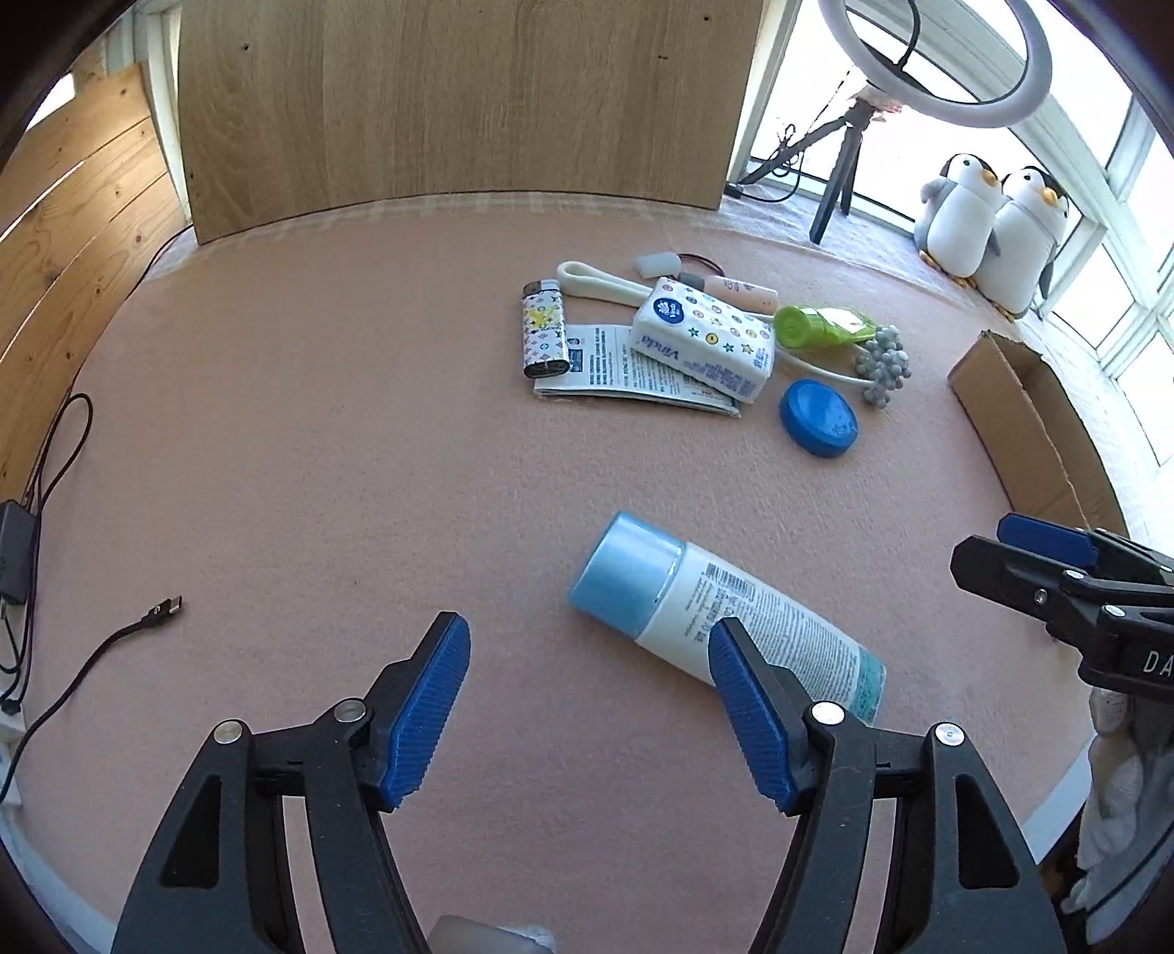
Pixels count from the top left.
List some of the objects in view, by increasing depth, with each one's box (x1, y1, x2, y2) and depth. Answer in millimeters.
- white and blue bottle: [569, 512, 886, 724], 154 mm
- blue round lid: [568, 511, 685, 639], 156 mm
- white tissue packet: [629, 278, 774, 403], 214 mm
- patterned lighter: [522, 280, 570, 379], 216 mm
- blue round lid: [779, 379, 858, 458], 227 mm
- green plastic tube: [773, 305, 879, 349], 236 mm

